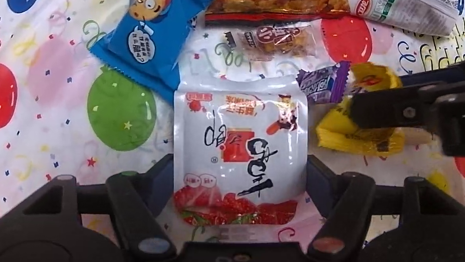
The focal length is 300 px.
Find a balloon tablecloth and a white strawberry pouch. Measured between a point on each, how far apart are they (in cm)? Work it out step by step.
Balloon tablecloth: pixel (30, 67), depth ≈ 17.0 cm
White strawberry pouch: pixel (240, 147), depth ≈ 14.4 cm
Offset across the image ≈ 15.5 cm
Depth offset = 17.0 − 14.4 = 2.6 cm
Total distance = √(offset across the image² + depth offset²) = √(15.5² + 2.6²) = 15.7 cm
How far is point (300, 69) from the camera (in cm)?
19.6
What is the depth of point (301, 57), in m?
0.20
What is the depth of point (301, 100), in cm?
15.0
